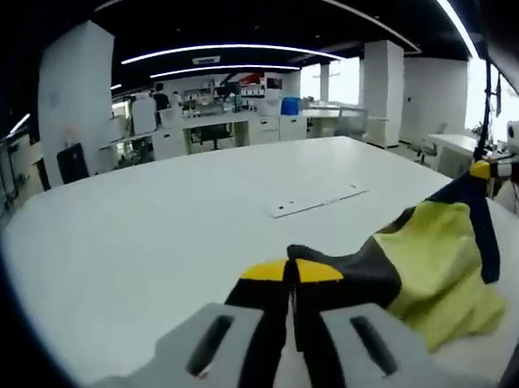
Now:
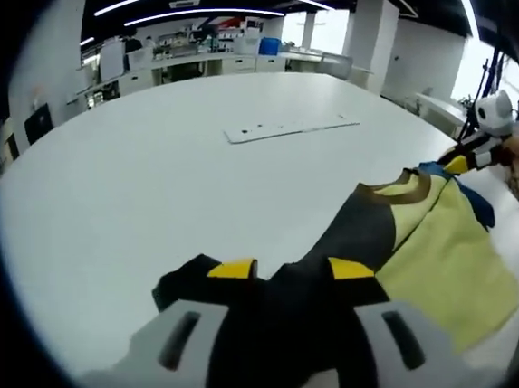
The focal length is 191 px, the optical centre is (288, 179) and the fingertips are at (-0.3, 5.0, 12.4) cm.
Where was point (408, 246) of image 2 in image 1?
[408, 286]
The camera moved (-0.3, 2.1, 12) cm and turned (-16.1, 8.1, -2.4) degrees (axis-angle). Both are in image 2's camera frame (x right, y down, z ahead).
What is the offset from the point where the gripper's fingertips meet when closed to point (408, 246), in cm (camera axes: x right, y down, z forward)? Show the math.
Match in image 1: (408, 286)
Lens distortion: too large to triangulate
Depth ≈ 16.2 cm
Right of the camera ≈ 12.5 cm
Down from the camera ≈ 7.0 cm
From the fingertips = (right, down, depth) − fingertips = (12.5, 7.0, 16.2) − (-0.3, 5.0, 12.4) = (12.8, 2.0, 3.8) cm
Is that point where the fingertips would close? no
